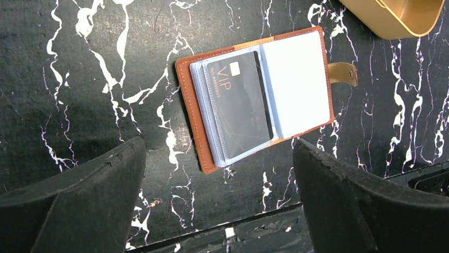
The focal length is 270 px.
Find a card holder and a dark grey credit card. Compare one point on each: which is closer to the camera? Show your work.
Card holder: at (300, 50), depth ≈ 26.0 cm
Dark grey credit card: at (236, 86), depth ≈ 23.5 cm
Depths: 23.5 < 26.0
Closer: dark grey credit card
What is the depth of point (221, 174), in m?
0.26
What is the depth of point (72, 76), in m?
0.19
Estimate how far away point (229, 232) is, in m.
0.27
